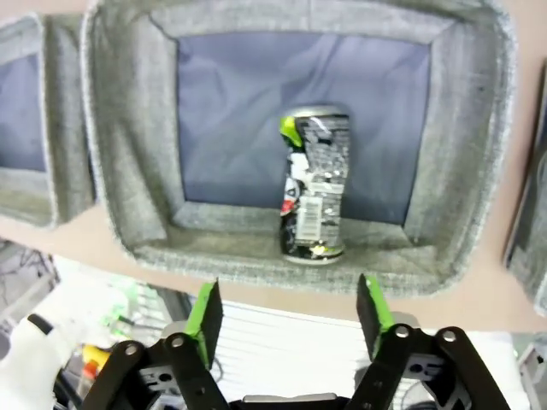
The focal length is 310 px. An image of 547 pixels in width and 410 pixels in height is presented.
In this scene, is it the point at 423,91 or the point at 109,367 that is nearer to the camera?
the point at 109,367

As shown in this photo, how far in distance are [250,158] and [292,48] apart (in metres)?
0.101

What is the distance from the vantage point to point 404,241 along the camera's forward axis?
0.261 meters

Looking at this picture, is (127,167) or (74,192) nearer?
(127,167)

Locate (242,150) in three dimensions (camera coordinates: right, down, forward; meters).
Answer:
(-0.026, -0.054, 0.269)

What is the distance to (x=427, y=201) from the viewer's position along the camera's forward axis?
24.8 centimetres

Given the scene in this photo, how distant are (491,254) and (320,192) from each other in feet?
0.672

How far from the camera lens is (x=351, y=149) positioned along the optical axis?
25.1 cm

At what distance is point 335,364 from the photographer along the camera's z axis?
1.859ft

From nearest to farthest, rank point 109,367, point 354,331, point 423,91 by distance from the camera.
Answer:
point 109,367, point 423,91, point 354,331

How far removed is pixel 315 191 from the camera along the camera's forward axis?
22.4 cm

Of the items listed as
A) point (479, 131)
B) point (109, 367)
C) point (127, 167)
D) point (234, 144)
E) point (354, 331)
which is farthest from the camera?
point (354, 331)

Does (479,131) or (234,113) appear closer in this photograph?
(479,131)

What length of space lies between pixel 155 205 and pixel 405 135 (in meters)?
0.225

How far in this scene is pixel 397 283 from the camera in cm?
22.2

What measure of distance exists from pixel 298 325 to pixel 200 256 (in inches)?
13.73

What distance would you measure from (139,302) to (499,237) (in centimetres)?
61.7

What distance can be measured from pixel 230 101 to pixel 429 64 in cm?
16.8

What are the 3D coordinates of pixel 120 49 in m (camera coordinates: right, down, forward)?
(-0.123, -0.131, 0.208)

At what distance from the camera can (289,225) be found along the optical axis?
0.236 m

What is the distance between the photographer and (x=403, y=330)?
0.097 meters

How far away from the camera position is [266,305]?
34.3cm

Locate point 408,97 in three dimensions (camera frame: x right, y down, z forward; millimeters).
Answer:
(108, -91, 223)
